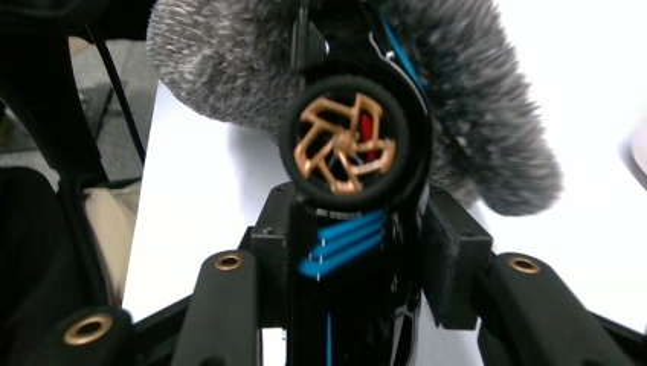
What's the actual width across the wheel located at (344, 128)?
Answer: 0.026 m.
